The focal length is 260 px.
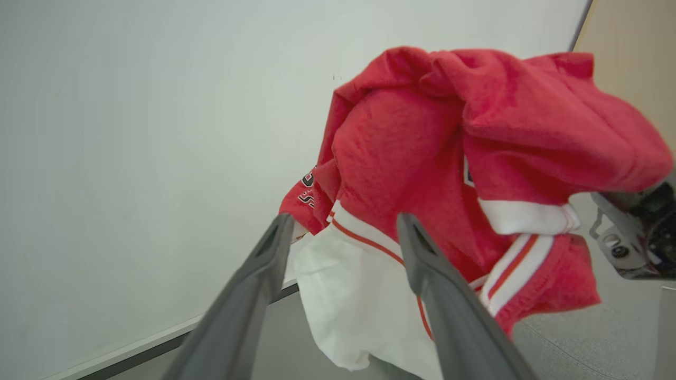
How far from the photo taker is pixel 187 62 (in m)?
0.377

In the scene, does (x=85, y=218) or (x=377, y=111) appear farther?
(x=85, y=218)

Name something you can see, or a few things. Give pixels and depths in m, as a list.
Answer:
- clothing [412, 153]: 0.136 m

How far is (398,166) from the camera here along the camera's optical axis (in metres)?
0.139

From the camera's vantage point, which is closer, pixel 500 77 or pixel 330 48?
pixel 500 77

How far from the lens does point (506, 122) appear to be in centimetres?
10.5

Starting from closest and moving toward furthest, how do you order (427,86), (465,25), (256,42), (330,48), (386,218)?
(427,86), (386,218), (256,42), (330,48), (465,25)

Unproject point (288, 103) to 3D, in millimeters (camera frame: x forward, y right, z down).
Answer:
(499, -91, -152)

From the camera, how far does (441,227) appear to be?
143 millimetres

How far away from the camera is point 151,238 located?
1.459ft

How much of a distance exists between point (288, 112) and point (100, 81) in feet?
0.921

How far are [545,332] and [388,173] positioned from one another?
416 mm

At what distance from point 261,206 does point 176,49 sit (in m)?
0.317

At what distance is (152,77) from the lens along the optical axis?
0.359 m

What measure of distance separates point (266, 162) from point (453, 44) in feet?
2.056

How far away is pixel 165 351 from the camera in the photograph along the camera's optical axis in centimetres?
54.9

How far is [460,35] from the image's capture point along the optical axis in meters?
0.728

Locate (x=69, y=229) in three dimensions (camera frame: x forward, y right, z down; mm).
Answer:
(367, -394, 71)
